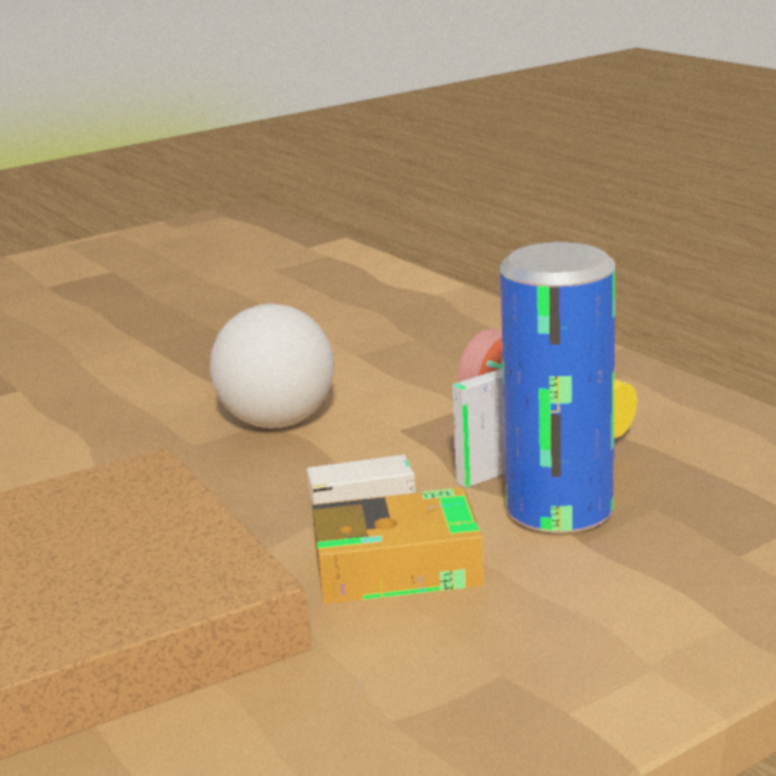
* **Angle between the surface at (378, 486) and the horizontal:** 88 deg
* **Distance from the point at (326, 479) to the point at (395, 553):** 95 mm
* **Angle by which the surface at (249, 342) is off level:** 46 deg
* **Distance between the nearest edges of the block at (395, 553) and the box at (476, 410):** 47 mm
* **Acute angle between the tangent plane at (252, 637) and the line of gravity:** 0 deg
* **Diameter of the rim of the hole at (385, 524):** 11 mm
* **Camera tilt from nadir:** 67 deg
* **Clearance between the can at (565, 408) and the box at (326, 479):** 48 mm
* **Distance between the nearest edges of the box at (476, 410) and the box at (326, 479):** 25 mm
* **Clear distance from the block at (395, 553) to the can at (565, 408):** 24 mm
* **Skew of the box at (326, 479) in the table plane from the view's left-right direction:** 11 deg
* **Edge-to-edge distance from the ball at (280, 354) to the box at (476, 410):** 99 mm
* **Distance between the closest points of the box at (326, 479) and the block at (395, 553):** 36 mm
